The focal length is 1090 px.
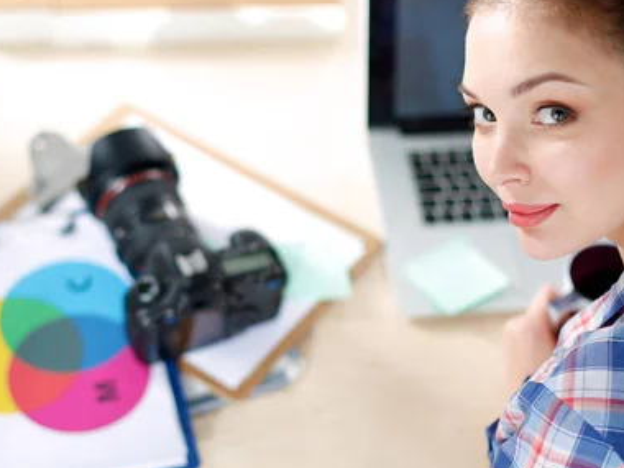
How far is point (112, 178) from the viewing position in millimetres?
947

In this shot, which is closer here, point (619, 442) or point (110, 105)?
point (619, 442)

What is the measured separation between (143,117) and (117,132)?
0.61 ft

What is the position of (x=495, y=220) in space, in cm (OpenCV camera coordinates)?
(17, -1, 105)

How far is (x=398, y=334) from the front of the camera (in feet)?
3.18

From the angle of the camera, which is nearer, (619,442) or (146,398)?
(619,442)

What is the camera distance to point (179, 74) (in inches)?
47.3

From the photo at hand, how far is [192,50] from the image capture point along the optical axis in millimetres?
1229

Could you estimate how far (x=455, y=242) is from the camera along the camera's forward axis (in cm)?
103

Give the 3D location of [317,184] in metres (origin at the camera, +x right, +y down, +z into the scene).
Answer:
(0.01, -0.05, 1.10)

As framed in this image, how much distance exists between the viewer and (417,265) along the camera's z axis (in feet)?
3.31

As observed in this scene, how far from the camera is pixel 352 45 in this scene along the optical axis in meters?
1.25

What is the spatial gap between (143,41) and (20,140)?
20 centimetres

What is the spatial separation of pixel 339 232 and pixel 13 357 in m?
0.33

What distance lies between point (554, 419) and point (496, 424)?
0.17m

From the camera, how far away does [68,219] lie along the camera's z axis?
102 centimetres

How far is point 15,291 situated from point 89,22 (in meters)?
0.37

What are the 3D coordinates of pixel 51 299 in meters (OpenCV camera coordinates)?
(-0.23, 0.06, 0.96)

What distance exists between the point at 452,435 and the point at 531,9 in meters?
0.40

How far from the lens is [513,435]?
72 centimetres

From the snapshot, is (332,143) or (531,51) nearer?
(531,51)

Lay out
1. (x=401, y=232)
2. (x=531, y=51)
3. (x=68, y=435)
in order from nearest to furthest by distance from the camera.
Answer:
(x=531, y=51) → (x=68, y=435) → (x=401, y=232)

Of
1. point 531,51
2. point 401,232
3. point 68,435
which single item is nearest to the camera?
point 531,51
